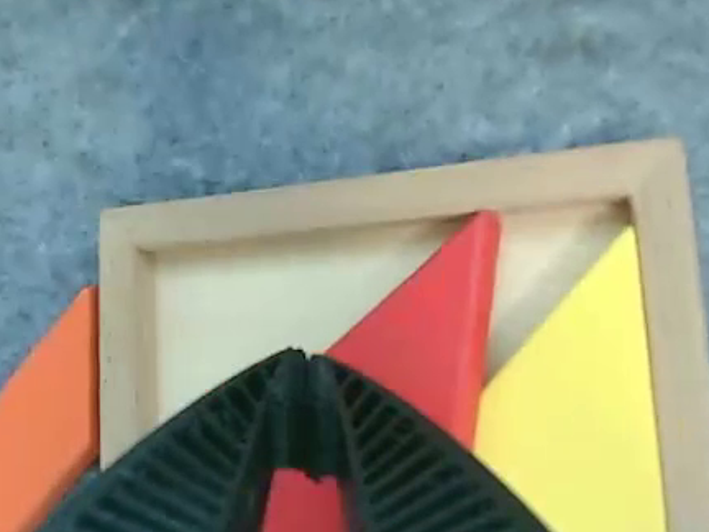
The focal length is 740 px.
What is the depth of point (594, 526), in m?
0.132
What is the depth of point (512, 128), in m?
0.151
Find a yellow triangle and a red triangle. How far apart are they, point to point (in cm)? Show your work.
Yellow triangle: pixel (568, 432), depth ≈ 13.5 cm
Red triangle: pixel (419, 342), depth ≈ 13.9 cm
Difference in the image plane ≈ 3.1 cm
Depth difference = 13.9 - 13.5 = 0.4 cm
Distance = sqrt(difference in the image plane^2 + depth difference^2) = sqrt(3.1^2 + 0.4^2) = 3.1 cm
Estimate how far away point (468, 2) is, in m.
0.157
